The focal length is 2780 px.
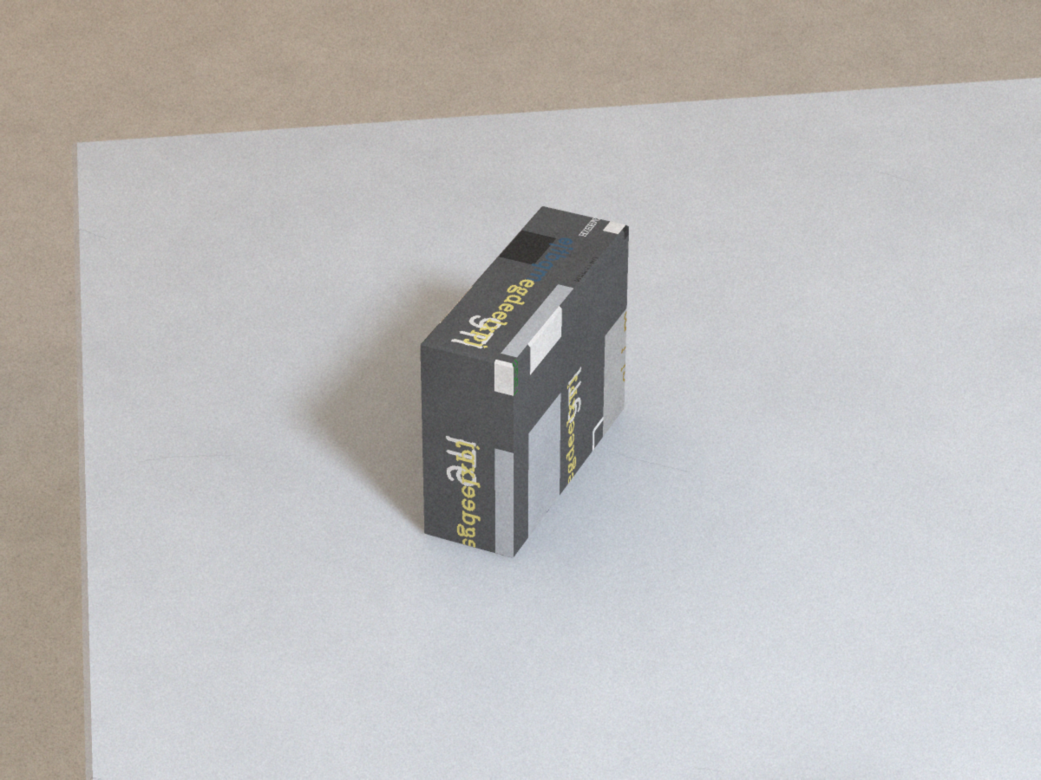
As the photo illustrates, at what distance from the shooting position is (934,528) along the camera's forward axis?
2.707 ft

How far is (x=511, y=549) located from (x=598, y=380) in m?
0.066

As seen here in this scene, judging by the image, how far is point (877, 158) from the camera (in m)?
1.012

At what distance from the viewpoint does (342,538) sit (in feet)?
2.692

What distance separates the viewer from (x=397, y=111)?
105.83 inches

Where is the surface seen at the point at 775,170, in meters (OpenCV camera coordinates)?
(0.092, -0.079, 1.004)

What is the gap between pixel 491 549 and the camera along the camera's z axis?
0.814 meters

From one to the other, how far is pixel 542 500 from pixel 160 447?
12.4cm

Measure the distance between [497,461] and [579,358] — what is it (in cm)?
4.9

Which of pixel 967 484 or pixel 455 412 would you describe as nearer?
pixel 455 412

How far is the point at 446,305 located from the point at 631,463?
0.354 ft

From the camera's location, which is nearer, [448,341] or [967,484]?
[448,341]

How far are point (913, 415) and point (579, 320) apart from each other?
0.407 feet

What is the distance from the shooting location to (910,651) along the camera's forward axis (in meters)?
0.778

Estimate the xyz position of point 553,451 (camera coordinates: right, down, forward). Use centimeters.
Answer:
(1.0, 1.8, 82.3)

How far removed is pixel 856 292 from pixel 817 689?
0.685 feet

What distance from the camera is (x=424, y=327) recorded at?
3.007ft

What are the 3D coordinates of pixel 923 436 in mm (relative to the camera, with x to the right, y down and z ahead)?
(125, 14, 865)

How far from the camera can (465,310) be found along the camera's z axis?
0.798 meters

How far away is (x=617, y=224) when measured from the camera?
838 mm
